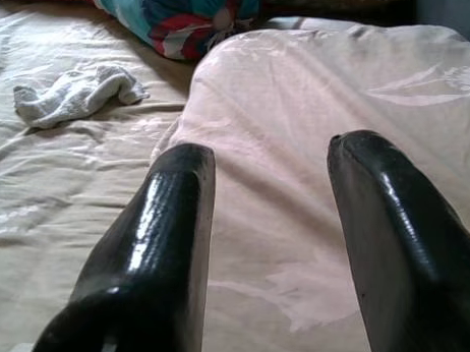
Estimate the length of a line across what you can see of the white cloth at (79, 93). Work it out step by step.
Physical span ≈ 18.0 cm
Opposite edges: (17, 112), (135, 77)
Span in the image = √((135 - 17)² + (112 - 77)²) = 123 px
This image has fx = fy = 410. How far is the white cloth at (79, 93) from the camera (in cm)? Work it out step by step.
Depth = focal length · physical span / span in the image = 410 · 18.0 / 123 = 60.0 cm
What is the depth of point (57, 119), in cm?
60.0
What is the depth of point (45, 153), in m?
0.555
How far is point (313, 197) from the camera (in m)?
0.291
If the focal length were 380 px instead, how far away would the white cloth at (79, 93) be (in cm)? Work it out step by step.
Depth = focal length · physical span / span in the image = 380 · 18.0 / 123 = 55.6 cm
